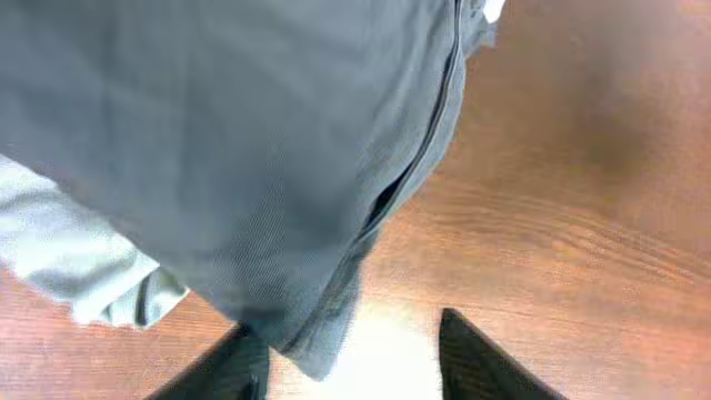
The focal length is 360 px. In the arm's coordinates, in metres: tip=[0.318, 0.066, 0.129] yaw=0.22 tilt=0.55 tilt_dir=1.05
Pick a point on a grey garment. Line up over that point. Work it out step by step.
Grey garment: at (64, 253)
Spot straight below the gripper: (268, 241)
Error right in the image ≈ -0.102 m
Error up in the image ≈ 0.000 m
Image right, in the arm's axes = (cos(yaw), sin(yaw)) = (cos(0.22), sin(0.22)) = (0.976, 0.218)
Image up, in the arm's axes = (-sin(yaw), cos(yaw)) = (-0.218, 0.976)
Move = error right * image right + error up * image up = -0.102 * (0.976, 0.218) + 0.000 * (-0.218, 0.976) = (-0.100, -0.022) m
Goal = tip + move = (0.318, 0.066) + (-0.100, -0.022) = (0.218, 0.044) m
Distance to move = sqrt((-0.100)^2 + (-0.022)^2) = 0.102 m
Lined up before the move (within 0.02 m)? 0.102 >= 0.02, so no
